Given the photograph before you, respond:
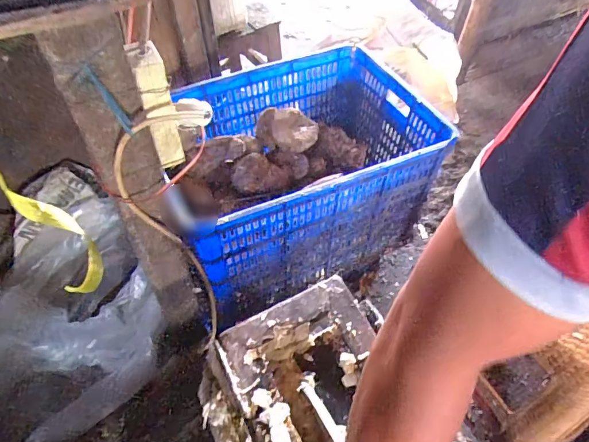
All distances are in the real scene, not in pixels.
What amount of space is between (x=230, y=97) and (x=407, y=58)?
513 mm

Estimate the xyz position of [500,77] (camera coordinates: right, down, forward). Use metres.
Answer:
(0.873, -0.610, 1.730)

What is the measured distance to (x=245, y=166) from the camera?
3.412ft

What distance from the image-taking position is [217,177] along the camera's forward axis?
1.029 meters

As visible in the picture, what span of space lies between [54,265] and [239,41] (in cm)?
87.7

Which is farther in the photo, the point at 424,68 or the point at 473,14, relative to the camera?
the point at 473,14

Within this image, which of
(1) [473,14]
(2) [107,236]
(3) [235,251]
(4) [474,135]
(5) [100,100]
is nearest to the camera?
(5) [100,100]

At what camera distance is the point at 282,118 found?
1027mm

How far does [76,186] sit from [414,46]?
99.8 centimetres

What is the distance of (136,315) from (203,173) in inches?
15.53

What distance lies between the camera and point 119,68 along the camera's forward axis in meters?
0.511

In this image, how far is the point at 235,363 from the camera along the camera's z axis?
0.461 meters

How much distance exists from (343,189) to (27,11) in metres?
0.560

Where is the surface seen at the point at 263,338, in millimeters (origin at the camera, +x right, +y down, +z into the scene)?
(-34, 132, 471)

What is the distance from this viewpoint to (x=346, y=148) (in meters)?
1.176

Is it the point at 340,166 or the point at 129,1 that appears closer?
the point at 129,1

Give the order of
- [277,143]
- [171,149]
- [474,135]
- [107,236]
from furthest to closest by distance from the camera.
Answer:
[474,135] → [107,236] → [277,143] → [171,149]

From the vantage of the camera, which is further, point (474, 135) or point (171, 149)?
point (474, 135)

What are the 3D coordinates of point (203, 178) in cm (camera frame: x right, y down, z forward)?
(-22.1, -10.4, 101.3)

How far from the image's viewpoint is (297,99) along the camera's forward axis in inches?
44.13

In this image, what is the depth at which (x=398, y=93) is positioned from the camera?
100.7 cm

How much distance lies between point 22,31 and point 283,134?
0.653 m

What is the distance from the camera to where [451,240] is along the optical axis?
28.2 cm
